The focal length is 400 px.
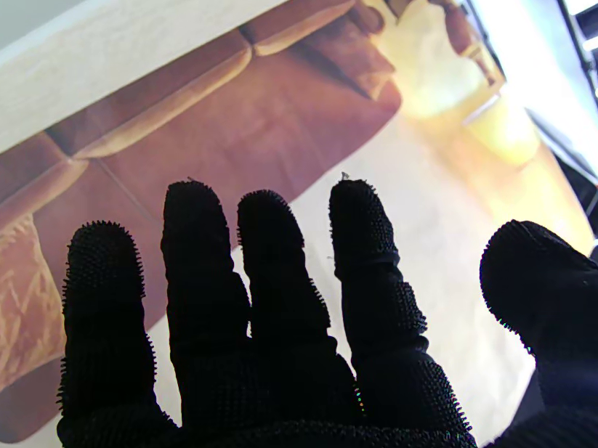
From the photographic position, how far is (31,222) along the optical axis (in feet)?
2.206

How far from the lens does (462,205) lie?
1009mm

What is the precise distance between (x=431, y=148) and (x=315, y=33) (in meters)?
0.392

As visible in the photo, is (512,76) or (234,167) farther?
(512,76)

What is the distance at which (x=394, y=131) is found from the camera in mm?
952

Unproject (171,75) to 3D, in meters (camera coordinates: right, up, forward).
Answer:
(-0.229, 0.272, 0.752)

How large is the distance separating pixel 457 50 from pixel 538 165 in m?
0.428

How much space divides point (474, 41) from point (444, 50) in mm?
130

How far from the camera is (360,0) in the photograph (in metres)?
0.934

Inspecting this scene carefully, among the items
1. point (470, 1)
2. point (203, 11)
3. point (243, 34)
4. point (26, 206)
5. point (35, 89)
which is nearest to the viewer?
point (35, 89)

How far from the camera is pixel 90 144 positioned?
2.320 ft

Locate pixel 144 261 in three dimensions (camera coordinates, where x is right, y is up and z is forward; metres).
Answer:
(-0.273, -0.068, 0.742)

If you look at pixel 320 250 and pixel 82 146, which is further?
pixel 320 250

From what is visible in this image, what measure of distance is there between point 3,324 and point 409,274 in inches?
30.35

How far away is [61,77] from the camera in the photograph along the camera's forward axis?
43.8 cm

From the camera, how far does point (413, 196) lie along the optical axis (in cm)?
95.6

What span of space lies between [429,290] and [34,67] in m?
0.849

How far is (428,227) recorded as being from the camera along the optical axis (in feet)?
3.155

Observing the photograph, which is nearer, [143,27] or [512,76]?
[143,27]

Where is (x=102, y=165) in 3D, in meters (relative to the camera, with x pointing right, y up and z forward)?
(-0.334, 0.101, 0.720)

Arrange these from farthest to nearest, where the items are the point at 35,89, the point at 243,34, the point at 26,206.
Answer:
the point at 243,34
the point at 26,206
the point at 35,89

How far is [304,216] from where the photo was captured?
33.79 inches

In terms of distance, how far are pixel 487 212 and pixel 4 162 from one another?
3.410 ft
